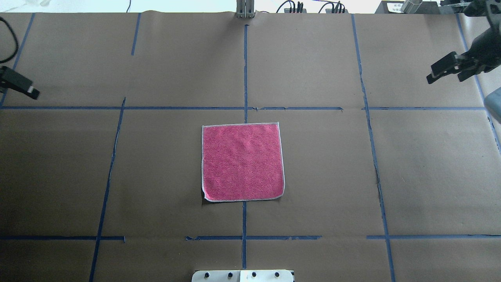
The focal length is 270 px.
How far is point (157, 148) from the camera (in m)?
0.851
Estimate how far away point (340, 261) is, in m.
0.736
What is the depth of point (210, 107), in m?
0.898
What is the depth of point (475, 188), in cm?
81.5
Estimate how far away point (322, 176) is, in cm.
82.1
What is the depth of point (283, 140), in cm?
85.8
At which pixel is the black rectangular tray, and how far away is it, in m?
(385, 7), 1.101 m
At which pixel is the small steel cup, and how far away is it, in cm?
(408, 6), 107.7 cm
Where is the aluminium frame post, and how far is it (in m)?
(245, 9), 0.992 m
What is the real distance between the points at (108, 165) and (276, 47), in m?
0.679
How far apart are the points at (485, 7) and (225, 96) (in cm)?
114.2
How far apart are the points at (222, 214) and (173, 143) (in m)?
0.266
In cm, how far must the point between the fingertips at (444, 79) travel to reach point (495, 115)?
20.5
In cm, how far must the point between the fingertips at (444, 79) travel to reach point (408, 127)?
22.4
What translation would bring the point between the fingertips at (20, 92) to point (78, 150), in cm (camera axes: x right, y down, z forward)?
1.1, 14.5, 19.5
